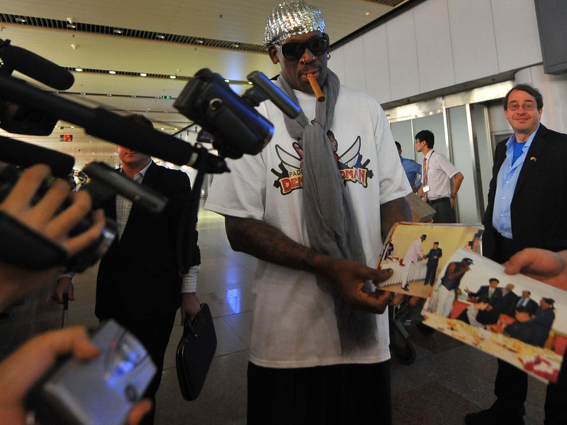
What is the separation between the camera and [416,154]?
8.60m

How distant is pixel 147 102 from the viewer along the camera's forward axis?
15.5m

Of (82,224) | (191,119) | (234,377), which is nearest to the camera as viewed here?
(82,224)

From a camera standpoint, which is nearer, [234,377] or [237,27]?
[234,377]

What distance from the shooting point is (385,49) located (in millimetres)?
8219

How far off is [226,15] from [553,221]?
7.69 meters

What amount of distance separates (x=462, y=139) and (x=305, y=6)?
7429mm

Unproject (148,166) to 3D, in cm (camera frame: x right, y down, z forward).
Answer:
(-80, -27, 206)

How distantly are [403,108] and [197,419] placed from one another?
8216 millimetres

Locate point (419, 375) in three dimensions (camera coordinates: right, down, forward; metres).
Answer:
(1.03, 1.23, 2.62)

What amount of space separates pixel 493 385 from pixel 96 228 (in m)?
2.87

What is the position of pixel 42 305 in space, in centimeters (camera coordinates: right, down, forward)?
(-308, 119, 444)

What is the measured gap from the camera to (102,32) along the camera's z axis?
27.3 ft

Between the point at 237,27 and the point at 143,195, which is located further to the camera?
the point at 237,27

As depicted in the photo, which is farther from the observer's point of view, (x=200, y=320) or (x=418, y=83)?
(x=418, y=83)

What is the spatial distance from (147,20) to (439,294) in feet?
29.3

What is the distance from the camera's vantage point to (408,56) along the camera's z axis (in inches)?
301

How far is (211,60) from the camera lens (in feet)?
34.5

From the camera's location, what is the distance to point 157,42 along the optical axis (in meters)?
9.06

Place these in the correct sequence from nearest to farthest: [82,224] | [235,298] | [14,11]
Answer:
[82,224], [235,298], [14,11]

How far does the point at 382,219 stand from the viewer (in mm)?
1361

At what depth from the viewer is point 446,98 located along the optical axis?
762 cm

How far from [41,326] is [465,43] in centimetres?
801
